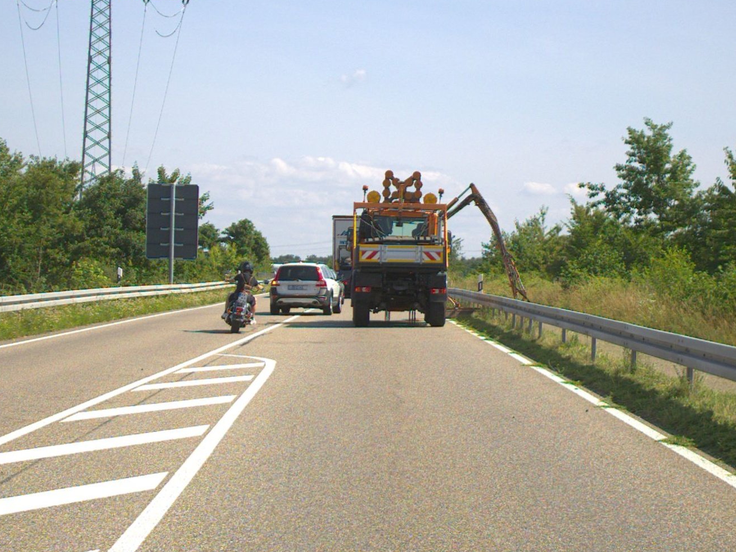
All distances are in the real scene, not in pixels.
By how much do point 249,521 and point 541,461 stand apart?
3970mm

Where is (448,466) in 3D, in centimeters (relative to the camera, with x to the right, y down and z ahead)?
(60, 140, 1430)

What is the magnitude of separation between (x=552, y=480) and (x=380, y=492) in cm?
144

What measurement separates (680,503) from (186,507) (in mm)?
3081

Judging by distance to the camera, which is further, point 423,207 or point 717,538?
point 423,207

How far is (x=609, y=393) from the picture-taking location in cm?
2189

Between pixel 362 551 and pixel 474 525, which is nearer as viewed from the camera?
pixel 362 551

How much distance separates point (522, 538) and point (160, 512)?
7.37 ft

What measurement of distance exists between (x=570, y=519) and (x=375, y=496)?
59.2 inches

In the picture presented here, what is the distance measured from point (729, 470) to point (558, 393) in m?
7.95

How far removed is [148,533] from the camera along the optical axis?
1066 centimetres

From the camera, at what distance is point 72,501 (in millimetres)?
12019

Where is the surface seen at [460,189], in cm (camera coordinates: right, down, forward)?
(231, -216, 4835)

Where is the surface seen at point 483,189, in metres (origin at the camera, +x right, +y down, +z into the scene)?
(3.11, -2.30, 51.75)

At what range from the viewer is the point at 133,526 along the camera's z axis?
1096 cm

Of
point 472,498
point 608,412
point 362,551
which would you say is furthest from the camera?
point 608,412

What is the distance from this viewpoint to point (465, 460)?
14.7 metres

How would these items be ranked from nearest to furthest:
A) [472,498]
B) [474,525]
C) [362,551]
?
[362,551] → [474,525] → [472,498]

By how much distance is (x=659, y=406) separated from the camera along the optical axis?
1953 cm

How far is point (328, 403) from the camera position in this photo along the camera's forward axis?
20080 mm

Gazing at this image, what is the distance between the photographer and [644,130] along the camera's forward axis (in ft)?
224

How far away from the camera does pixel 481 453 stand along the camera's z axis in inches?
604
